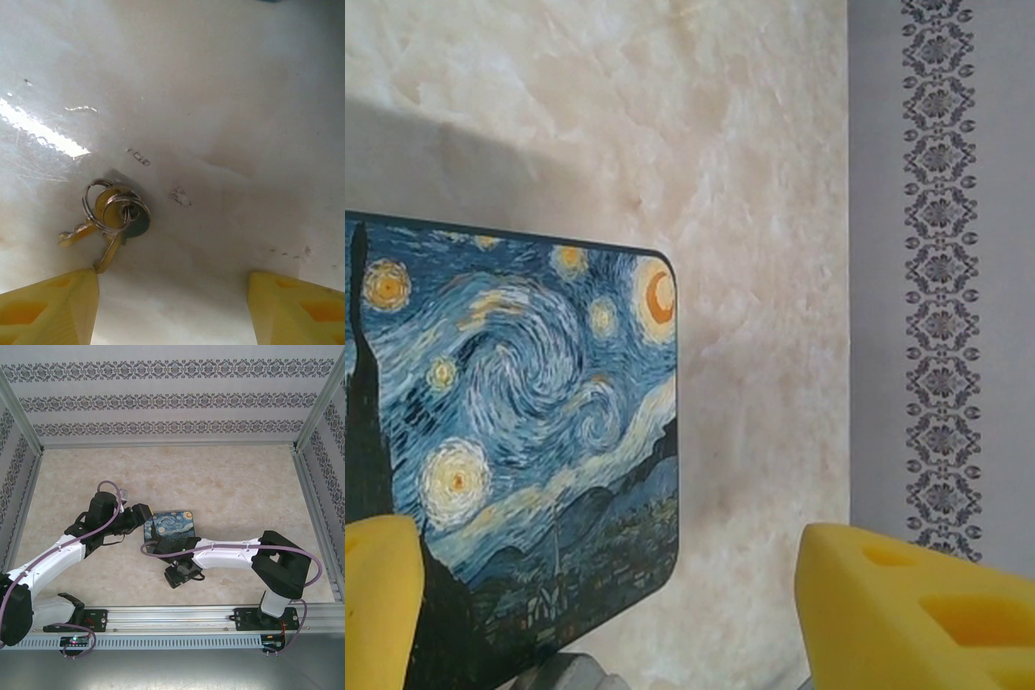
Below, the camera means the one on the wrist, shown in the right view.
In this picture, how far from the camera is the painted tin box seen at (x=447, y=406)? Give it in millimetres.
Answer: 174 millimetres
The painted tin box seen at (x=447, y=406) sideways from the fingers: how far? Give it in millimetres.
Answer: left: 43 millimetres
